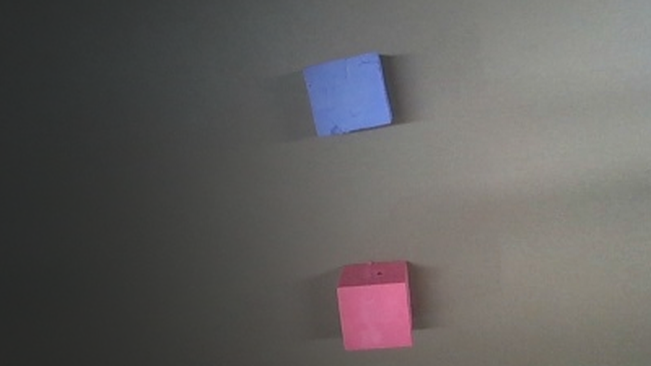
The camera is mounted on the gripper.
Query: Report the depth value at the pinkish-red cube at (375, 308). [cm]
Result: 54.8
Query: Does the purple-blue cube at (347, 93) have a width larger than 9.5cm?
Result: no
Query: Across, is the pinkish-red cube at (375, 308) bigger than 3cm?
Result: yes
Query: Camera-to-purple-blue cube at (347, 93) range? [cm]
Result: 51.4
